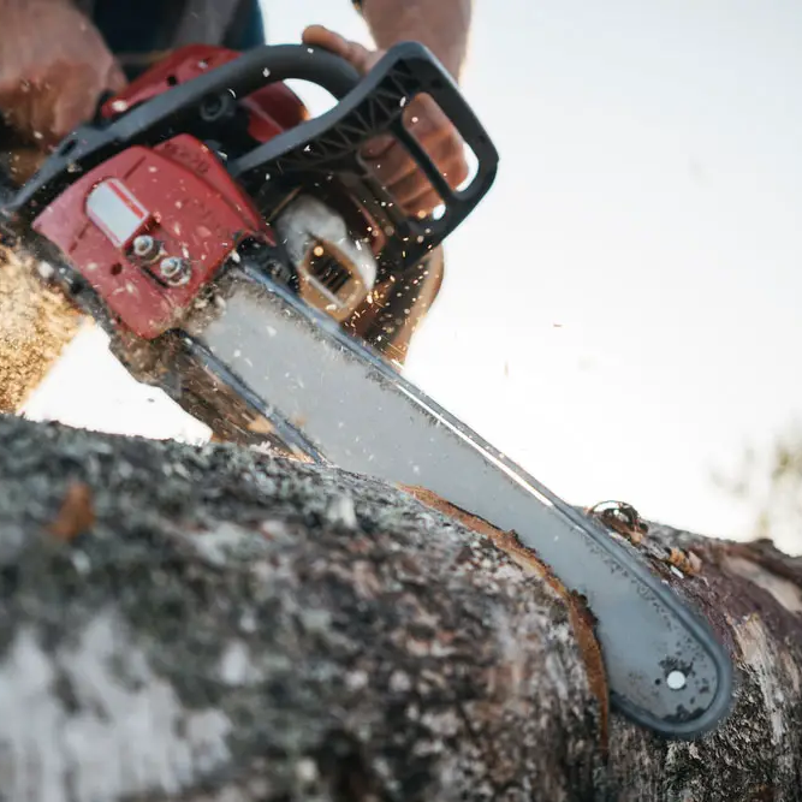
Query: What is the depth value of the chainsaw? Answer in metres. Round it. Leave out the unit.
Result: 0.55
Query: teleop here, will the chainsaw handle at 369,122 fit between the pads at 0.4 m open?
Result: yes
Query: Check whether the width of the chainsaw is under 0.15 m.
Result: no
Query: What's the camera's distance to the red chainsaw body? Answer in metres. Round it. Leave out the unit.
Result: 0.56
